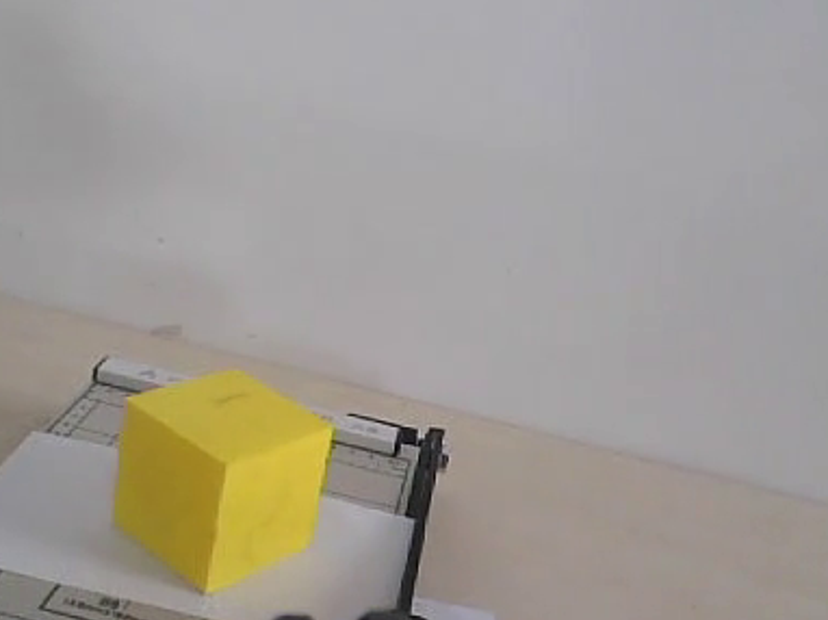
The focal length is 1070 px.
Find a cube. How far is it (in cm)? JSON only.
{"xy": [222, 478], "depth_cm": 39.6}
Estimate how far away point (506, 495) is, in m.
0.604
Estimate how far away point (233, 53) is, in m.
0.633
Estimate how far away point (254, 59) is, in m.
0.632
